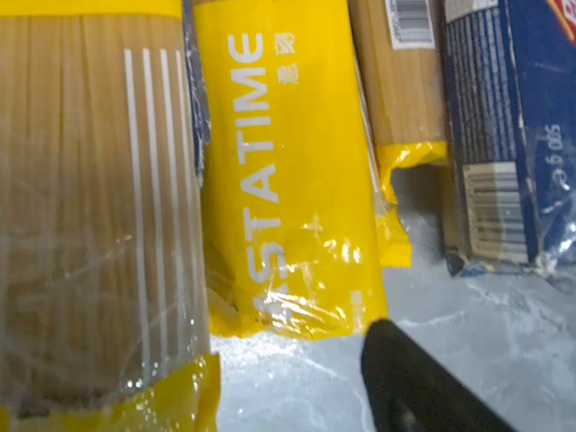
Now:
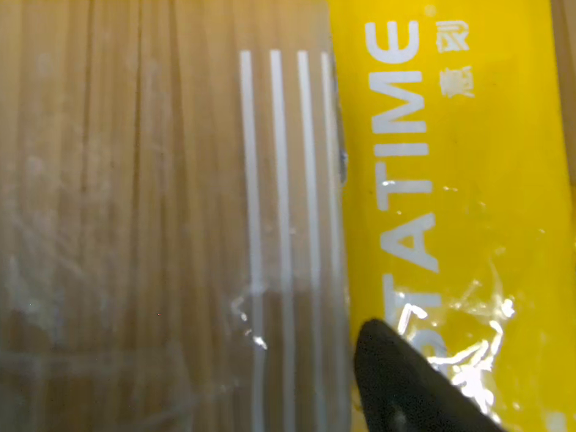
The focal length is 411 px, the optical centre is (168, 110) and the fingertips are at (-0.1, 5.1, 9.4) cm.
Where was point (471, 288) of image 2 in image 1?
[299, 212]
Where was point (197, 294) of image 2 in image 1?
[101, 196]
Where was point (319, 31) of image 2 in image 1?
[175, 37]
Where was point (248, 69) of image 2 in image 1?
[130, 61]
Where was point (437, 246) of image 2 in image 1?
[277, 185]
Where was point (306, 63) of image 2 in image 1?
[165, 57]
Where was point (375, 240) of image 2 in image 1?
[237, 184]
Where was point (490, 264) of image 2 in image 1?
[311, 195]
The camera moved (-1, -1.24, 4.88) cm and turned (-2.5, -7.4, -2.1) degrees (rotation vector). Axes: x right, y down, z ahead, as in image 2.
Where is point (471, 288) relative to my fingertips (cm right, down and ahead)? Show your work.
Match in image 1: (299, 212)
Lens distortion: small
With the camera's turn undone = (299, 212) rotated by (2.5, 7.4, 2.1) degrees = (355, 204)
Parallax in x = 355 - 471 = -116 px
Pixels from centre = 355 - 168 = 187 px
Depth = (focal length * move right - pixels from centre * move ahead) / parallax = (411 * (-1) - 187 * 4.88) / (-116) = (-411 - 912.56) / (-116) = -1323.56 / (-116) = 11.4 cm
Right of the camera: about 8.5 cm
Down from the camera: about 4.6 cm
Offset = (right, down, depth) - fingertips = (8.5, 4.6, 11.4) - (-0.1, 5.1, 9.4) = (8.6, -0.5, 2.0) cm
Between the fingers? no
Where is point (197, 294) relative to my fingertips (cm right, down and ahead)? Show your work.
Match in image 1: (101, 196)
Lens distortion: small
With the camera's turn undone = (101, 196) rotated by (2.5, 7.4, 2.1) degrees = (152, 175)
Parallax in y = 175 - 294 = -119 px
Pixels from centre = 175 - 110 = 65 px
Depth = (focal length * move down - pixels from centre * move ahead) / parallax = (411 * (-1.24) - 65 * 4.88) / (-119) = (-509.64 - 317.2) / (-119) = -826.84 / (-119) = 6.9 cm
Right of the camera: about 0.5 cm
Down from the camera: about 2.9 cm
Offset = (right, down, depth) - fingertips = (0.5, 2.9, 6.9) - (-0.1, 5.1, 9.4) = (0.6, -2.2, -2.5) cm
Between the fingers? no
